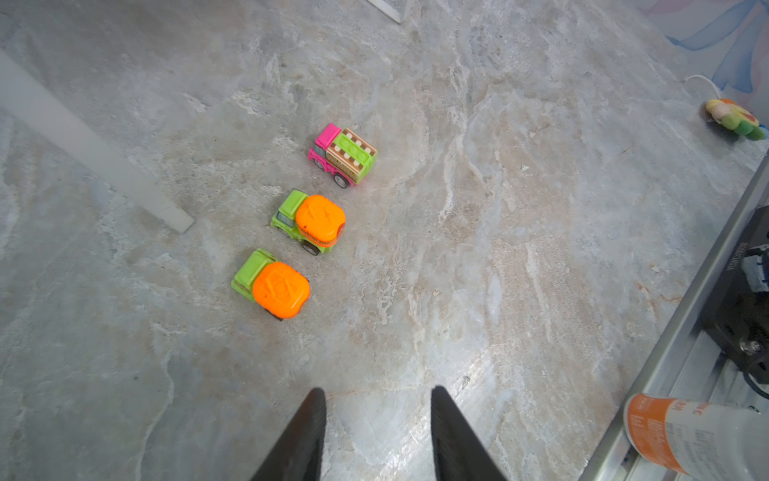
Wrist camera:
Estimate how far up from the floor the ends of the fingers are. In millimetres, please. The tool tip's height over the floor is 92 mm.
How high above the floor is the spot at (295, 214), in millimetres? Relative to the floor, the height of the spot at (295, 214) is 31 mm.
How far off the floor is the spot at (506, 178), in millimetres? Relative to the floor, the height of the spot at (506, 178) is 0 mm.
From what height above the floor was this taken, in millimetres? The camera is 196 mm above the floor.
